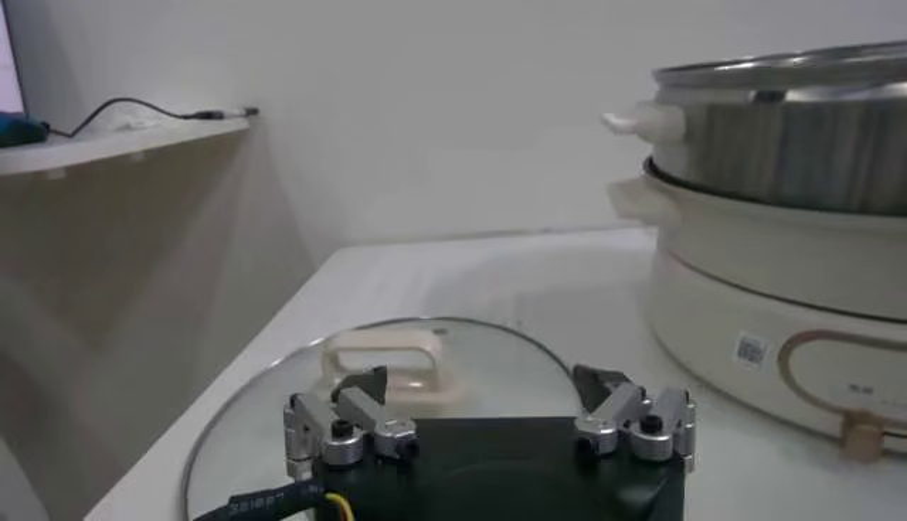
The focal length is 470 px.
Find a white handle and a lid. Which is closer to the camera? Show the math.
White handle: pixel (654, 119), depth ≈ 30.5 cm
Lid: pixel (502, 375), depth ≈ 37.4 cm
Depths: 30.5 < 37.4
Closer to the camera: white handle
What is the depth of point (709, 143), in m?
0.282
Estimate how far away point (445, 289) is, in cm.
54.7
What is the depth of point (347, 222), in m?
0.710
